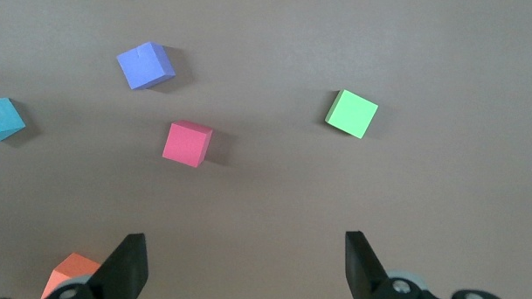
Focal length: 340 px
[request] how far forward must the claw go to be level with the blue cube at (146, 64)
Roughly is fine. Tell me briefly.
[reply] 40 centimetres in the pointing direction.
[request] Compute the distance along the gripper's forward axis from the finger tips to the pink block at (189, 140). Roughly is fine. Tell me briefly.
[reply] 39 centimetres ahead.
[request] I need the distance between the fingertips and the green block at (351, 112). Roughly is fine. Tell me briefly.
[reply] The gap is 41 centimetres.
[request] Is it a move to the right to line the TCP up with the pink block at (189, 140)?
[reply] no
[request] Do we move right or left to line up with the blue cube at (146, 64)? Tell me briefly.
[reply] Left, as far as I can tell.
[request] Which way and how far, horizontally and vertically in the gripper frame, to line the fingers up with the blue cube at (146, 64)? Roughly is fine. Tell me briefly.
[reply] Shift 18 centimetres left and 9 centimetres up.
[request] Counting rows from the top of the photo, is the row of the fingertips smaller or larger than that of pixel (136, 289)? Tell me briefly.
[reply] The row number is smaller for the fingertips.
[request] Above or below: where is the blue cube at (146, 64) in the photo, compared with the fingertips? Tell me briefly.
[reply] In the photo, the blue cube at (146, 64) is above the fingertips.
